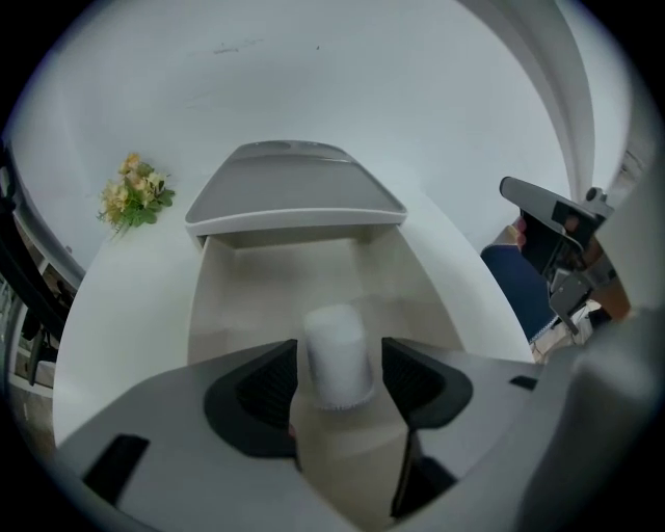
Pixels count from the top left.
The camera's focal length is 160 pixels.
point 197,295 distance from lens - 83 mm
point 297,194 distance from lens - 126 mm
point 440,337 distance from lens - 113 mm
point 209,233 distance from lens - 97 mm
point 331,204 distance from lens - 124 mm
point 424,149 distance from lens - 338 mm
